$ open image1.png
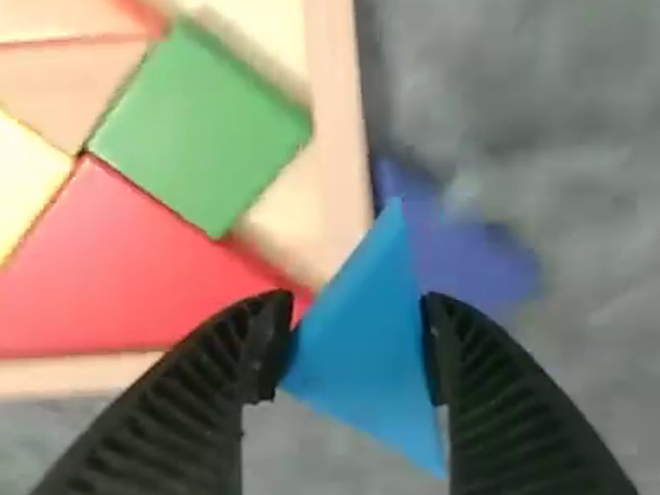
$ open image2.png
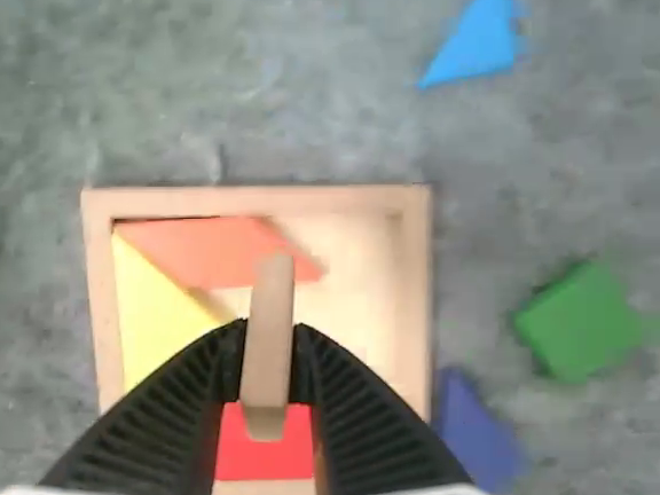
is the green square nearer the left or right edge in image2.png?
Right
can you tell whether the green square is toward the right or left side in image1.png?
Left
